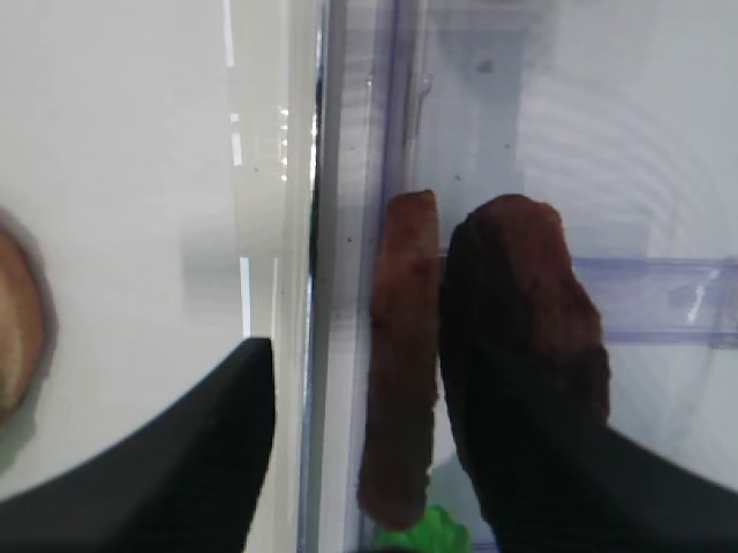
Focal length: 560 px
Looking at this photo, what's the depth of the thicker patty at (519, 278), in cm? 12.6 cm
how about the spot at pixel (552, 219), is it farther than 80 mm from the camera Yes
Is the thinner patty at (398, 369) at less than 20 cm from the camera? Yes
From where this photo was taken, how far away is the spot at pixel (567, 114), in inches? 7.7 in
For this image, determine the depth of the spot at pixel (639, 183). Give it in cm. 20.5 cm
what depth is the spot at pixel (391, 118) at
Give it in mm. 187 mm
